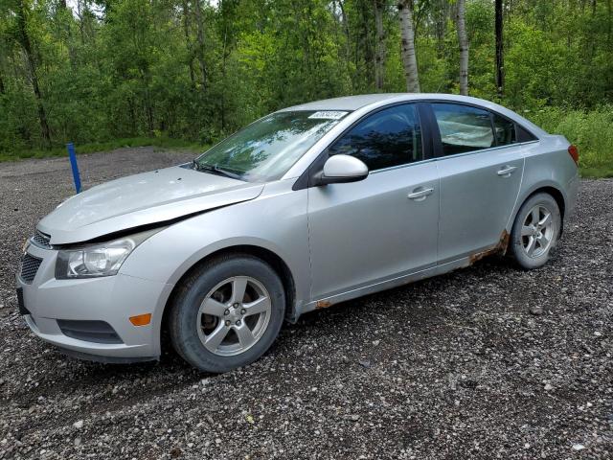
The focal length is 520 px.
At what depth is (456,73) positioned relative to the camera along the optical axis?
28.4 meters

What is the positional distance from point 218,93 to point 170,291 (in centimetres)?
1707

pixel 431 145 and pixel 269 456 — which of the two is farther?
pixel 431 145

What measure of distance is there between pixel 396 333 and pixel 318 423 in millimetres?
1162

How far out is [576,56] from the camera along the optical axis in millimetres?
22672

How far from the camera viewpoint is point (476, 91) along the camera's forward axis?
21.7 meters

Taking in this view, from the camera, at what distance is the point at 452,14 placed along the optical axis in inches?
1527

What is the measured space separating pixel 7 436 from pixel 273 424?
142cm

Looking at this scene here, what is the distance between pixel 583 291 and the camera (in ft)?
14.1

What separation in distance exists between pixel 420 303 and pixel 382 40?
14.3m

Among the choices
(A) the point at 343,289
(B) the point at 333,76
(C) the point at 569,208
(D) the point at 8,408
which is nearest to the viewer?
(D) the point at 8,408

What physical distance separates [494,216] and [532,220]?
63cm

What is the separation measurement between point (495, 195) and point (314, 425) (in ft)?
8.35

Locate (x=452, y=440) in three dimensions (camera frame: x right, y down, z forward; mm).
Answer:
(736, 1059, 2607)

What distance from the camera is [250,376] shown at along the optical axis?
10.6 feet

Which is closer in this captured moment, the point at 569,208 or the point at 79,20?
the point at 569,208

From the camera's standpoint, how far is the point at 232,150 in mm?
4199

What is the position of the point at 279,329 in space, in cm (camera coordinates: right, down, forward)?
(-18, 66, 342)

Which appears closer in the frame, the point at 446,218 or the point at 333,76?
the point at 446,218

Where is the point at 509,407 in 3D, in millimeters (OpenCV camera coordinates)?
(1114, 977, 2846)

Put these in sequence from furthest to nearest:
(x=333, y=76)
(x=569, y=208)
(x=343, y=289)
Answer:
(x=333, y=76) → (x=569, y=208) → (x=343, y=289)

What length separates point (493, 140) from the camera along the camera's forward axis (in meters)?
4.42

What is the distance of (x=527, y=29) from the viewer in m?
23.4
